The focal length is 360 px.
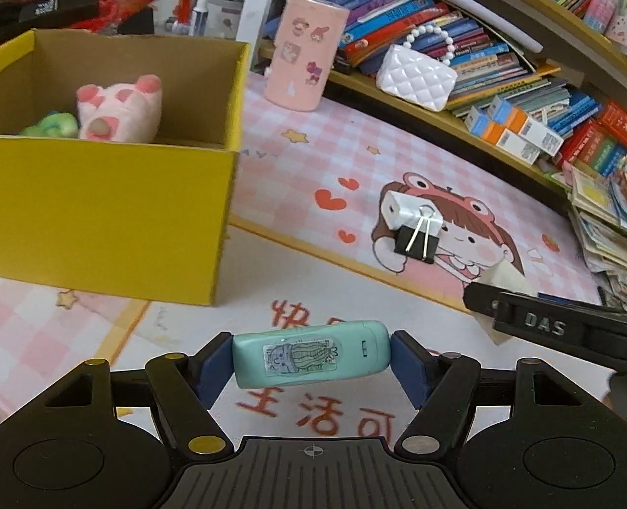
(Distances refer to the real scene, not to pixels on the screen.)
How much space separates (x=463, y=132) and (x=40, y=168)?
595 millimetres

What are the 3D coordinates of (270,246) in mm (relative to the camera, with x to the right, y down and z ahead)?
(-34, -6, 287)

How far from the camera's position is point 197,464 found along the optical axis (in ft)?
0.181

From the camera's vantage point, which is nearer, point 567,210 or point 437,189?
point 437,189

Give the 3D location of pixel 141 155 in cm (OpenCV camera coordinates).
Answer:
(-7.6, -4.3, 14.4)

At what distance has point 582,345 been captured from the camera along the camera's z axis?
0.117 meters

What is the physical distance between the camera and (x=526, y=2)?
433 mm

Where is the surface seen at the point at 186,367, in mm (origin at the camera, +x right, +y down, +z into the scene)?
(-39, 35, 103)

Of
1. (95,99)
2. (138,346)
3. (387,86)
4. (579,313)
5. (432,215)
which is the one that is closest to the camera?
(579,313)

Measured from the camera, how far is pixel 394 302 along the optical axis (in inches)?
11.27

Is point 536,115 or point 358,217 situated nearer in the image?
point 358,217

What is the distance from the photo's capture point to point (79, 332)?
187 mm

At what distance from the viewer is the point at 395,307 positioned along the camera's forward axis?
282mm

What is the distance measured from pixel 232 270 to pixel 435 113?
0.475 m

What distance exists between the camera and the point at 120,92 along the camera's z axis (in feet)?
0.854

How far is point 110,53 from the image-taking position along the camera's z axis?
0.880 feet

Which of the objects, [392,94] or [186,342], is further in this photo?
[392,94]

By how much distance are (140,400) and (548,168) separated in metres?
0.708

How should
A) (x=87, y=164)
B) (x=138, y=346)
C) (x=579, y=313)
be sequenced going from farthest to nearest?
(x=138, y=346) > (x=87, y=164) > (x=579, y=313)

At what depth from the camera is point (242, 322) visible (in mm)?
232

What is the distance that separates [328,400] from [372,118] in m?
0.475

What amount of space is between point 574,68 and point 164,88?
736 mm

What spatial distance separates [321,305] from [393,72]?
438 millimetres
